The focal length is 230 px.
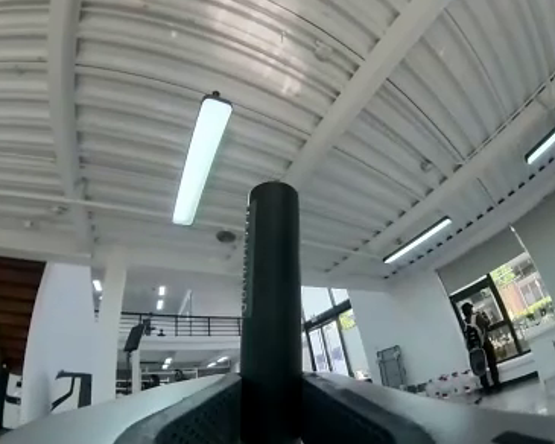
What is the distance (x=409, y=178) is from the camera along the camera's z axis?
2.526m

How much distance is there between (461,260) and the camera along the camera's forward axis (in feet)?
12.861

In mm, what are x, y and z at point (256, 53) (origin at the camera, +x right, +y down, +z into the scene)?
(-128, -1120, 1396)

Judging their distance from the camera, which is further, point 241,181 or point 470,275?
point 470,275

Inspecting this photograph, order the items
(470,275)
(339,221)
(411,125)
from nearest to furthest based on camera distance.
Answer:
(411,125), (339,221), (470,275)

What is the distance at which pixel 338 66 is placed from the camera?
1524mm

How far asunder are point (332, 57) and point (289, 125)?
23.79 inches

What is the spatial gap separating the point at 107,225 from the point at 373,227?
11.374 ft

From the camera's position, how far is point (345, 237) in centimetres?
333.3

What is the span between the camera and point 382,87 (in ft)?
5.486

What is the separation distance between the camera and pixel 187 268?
2862 millimetres

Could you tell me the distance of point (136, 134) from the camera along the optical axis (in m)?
1.629

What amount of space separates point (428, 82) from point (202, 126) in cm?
181.6

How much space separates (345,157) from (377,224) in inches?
55.27

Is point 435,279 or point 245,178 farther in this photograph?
point 435,279

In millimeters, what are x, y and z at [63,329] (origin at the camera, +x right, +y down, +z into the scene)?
(-2872, 1307, 2127)

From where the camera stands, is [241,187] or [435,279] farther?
[435,279]

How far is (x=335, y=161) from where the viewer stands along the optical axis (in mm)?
2218

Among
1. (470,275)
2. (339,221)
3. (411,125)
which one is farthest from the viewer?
(470,275)

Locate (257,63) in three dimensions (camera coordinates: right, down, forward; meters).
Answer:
(-0.122, -1.082, 1.446)

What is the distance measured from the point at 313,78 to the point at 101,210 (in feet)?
7.738

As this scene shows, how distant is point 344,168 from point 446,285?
3767 mm

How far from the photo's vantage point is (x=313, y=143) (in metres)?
1.901
